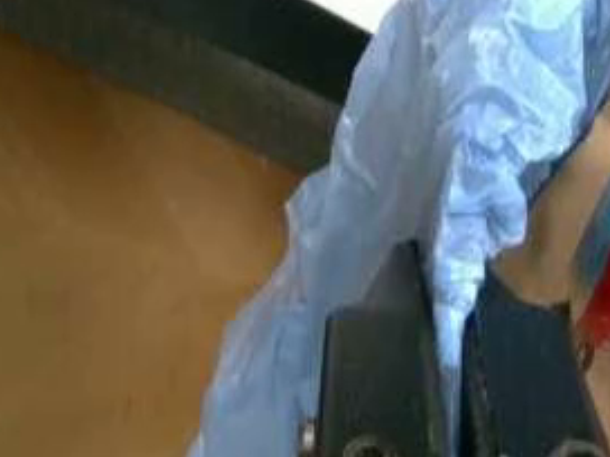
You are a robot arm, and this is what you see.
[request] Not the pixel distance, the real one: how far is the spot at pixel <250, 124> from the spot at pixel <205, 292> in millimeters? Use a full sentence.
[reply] Taking depth into account, the spot at pixel <250, 124> and the spot at pixel <205, 292> are 229 mm apart.
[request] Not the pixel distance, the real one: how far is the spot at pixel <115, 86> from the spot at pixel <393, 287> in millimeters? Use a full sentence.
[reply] Taking depth into account, the spot at pixel <115, 86> and the spot at pixel <393, 287> are 1069 mm apart.
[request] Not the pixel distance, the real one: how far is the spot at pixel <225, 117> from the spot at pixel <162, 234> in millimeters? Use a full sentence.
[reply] Taking depth into account, the spot at pixel <225, 117> and the spot at pixel <162, 234> are 185 mm apart.
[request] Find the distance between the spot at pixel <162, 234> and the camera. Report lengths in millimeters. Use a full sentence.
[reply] The depth at the spot at pixel <162, 234> is 1066 mm.
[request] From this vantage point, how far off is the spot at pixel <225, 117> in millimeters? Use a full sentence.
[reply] From the lens, the spot at pixel <225, 117> is about 1163 mm away.
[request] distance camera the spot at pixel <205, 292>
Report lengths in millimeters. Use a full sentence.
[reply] The estimated depth of the spot at pixel <205, 292> from the camera is 1055 mm.
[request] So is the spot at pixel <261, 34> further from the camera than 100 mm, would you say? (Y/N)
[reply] Y
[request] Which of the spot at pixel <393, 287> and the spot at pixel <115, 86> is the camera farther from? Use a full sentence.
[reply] Of the spot at pixel <393, 287> and the spot at pixel <115, 86>, the one with the larger depth is the spot at pixel <115, 86>.
